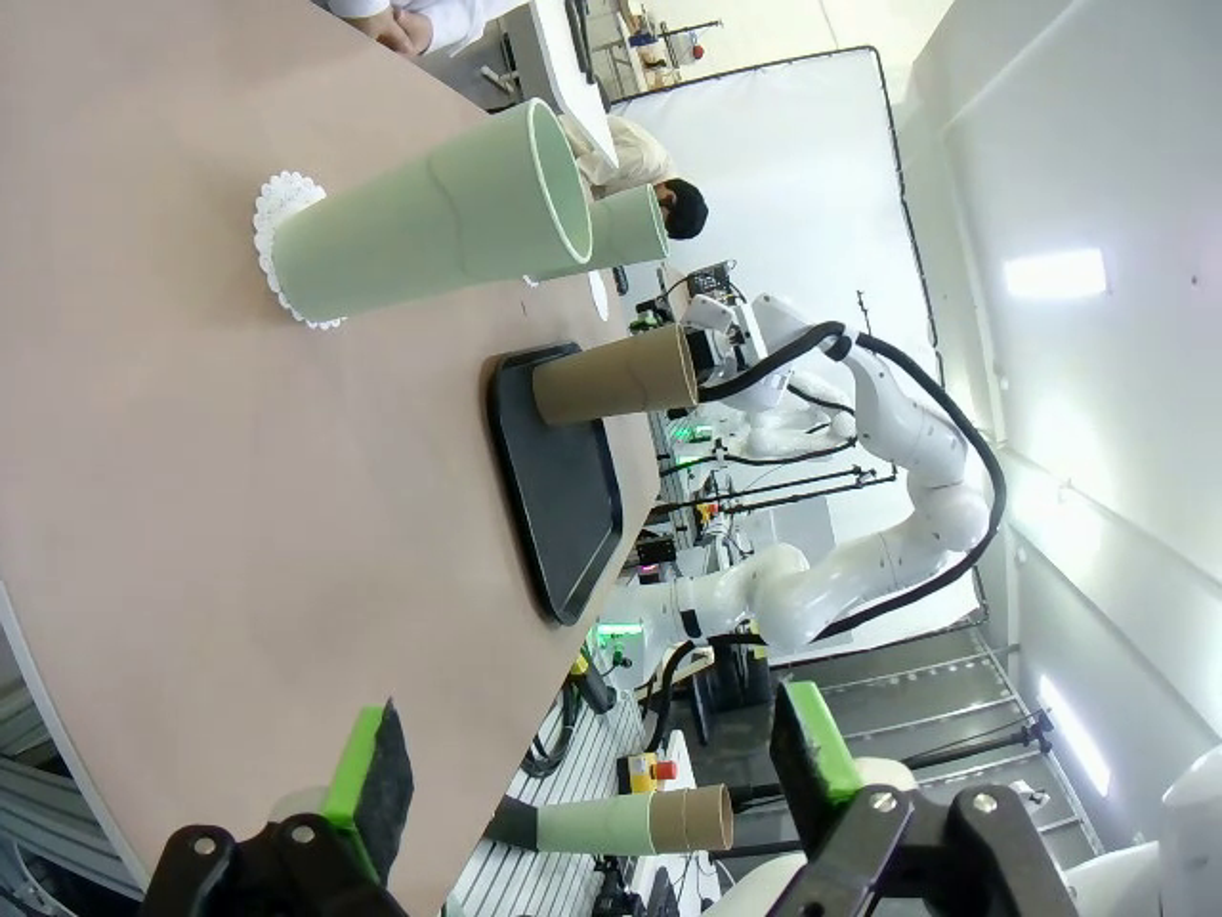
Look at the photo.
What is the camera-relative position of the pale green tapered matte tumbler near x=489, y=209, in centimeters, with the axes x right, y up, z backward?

[-4.8, 11.6, -28.7]

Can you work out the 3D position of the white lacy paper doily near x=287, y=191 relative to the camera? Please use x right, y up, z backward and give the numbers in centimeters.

[-17.9, 16.2, -35.0]

